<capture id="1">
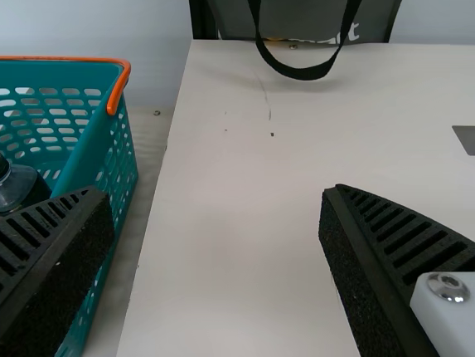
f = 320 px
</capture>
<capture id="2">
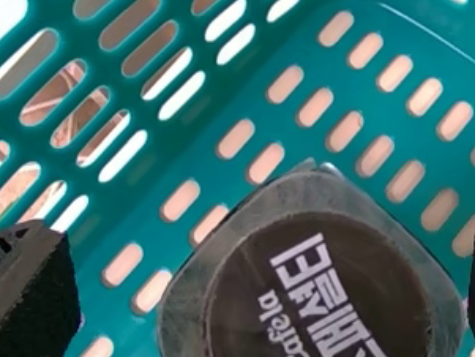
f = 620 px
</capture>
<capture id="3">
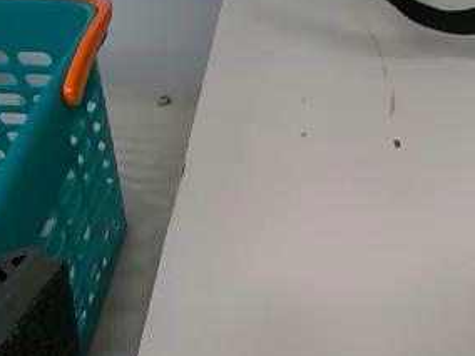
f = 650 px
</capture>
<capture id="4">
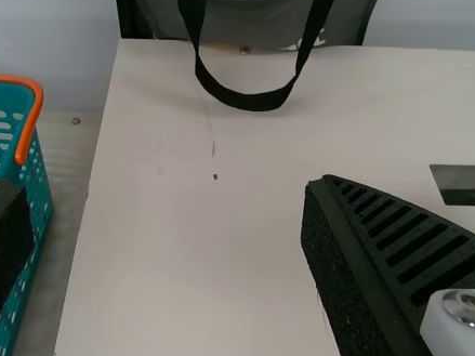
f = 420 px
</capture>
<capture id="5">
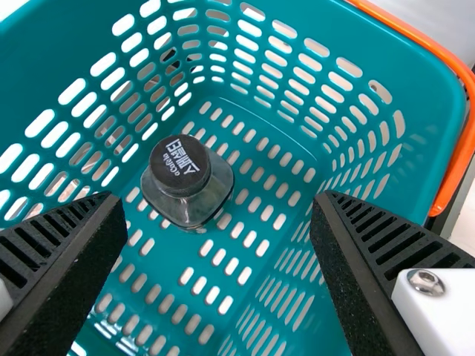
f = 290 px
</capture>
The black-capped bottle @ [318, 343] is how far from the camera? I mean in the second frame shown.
Maybe 4.0 in.
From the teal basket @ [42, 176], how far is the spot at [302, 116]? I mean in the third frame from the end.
I'd say 6.3 in.
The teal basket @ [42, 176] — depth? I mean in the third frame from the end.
Around 14.0 in.
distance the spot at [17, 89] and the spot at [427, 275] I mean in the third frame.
I get 13.4 in.
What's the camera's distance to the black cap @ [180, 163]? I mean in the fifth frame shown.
About 7.4 in.
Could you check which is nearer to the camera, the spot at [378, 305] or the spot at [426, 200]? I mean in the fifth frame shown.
Pretty sure it's the spot at [378, 305].
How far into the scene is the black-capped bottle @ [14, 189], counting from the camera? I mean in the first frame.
The black-capped bottle @ [14, 189] sits about 14.2 in away.
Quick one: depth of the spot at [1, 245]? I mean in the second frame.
Roughly 4.6 in from the viewpoint.
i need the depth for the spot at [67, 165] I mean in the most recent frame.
Maybe 10.2 in.
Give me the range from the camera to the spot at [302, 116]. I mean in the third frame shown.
Somewhere near 16.5 in.
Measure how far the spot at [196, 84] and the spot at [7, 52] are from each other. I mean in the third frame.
Around 16.4 in, point to point.
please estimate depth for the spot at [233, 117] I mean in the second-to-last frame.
Approximately 19.3 in.
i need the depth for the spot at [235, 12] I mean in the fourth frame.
Depth: 14.6 in.
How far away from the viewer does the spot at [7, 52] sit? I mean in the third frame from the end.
I'd say 19.5 in.
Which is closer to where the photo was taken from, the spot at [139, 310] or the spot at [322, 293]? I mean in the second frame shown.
Pretty sure it's the spot at [322, 293].
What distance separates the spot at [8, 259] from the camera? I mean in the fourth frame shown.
It's 4.0 in away.
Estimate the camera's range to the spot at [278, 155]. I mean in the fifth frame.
Depth: 14.6 in.
